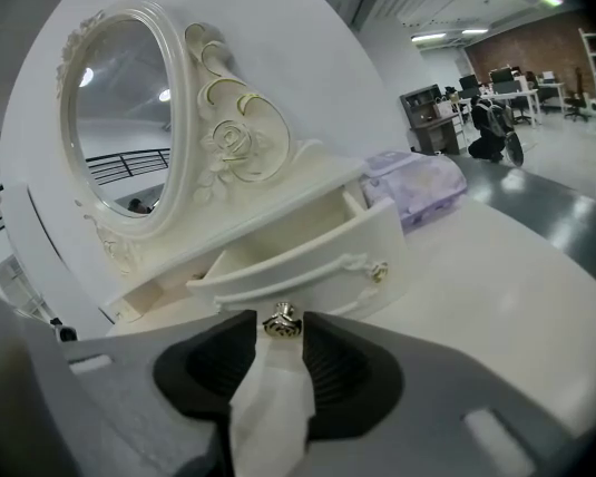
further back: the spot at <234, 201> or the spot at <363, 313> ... The spot at <234, 201>
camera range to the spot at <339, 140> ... 25.3cm
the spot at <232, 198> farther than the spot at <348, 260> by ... 17.9cm
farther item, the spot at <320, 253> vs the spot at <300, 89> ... The spot at <300, 89>
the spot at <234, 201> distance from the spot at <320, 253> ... 23.5cm
